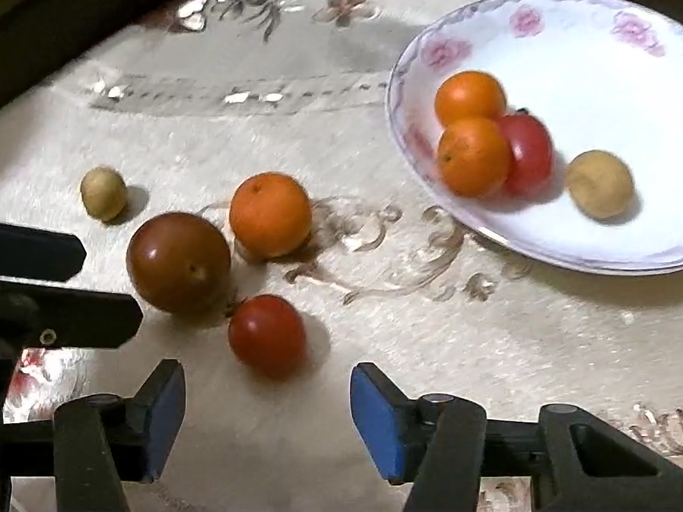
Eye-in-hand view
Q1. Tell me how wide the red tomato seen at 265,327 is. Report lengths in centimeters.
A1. 3.1

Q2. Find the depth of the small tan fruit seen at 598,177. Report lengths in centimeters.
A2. 19.2

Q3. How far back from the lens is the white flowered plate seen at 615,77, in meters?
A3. 0.242

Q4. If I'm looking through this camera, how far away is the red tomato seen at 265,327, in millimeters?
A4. 198

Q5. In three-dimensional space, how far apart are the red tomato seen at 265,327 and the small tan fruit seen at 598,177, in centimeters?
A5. 14.1

